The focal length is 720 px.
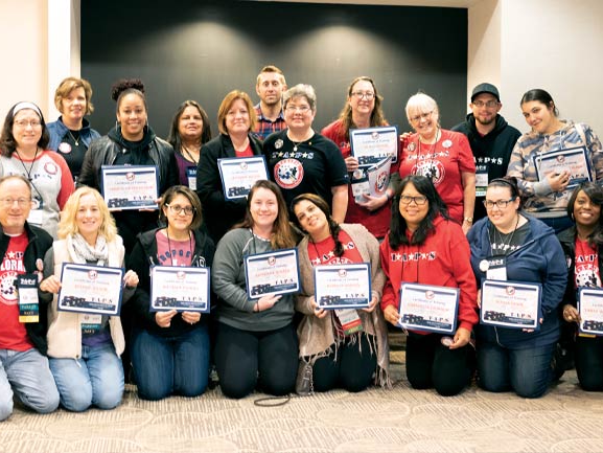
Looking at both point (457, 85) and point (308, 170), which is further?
point (457, 85)

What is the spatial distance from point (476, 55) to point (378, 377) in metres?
3.21

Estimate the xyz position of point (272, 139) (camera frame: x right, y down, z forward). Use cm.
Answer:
(-18, -54, 449)

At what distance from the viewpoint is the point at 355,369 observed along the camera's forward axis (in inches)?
161

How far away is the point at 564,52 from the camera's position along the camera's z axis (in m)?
5.75

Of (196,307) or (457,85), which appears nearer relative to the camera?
(196,307)

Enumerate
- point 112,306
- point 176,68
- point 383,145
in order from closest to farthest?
point 112,306 → point 383,145 → point 176,68

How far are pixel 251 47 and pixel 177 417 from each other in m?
3.50

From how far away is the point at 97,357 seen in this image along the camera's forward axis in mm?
3905

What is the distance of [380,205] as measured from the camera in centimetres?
461

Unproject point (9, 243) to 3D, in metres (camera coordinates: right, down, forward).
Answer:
(-1.49, 0.09, 3.71)

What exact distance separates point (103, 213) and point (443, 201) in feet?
6.76

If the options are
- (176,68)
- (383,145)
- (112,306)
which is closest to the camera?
(112,306)

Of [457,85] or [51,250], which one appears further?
[457,85]

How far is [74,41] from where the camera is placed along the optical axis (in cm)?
569

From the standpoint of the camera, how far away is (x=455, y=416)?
142 inches

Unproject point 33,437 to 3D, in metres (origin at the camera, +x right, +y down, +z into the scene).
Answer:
(-1.21, 0.96, 3.29)

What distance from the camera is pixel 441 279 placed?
4054mm

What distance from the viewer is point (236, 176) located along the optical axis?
14.0ft

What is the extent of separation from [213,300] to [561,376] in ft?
7.16

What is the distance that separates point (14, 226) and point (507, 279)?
264cm

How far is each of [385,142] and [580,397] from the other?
1.89 metres

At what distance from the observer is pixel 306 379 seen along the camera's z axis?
4075 mm
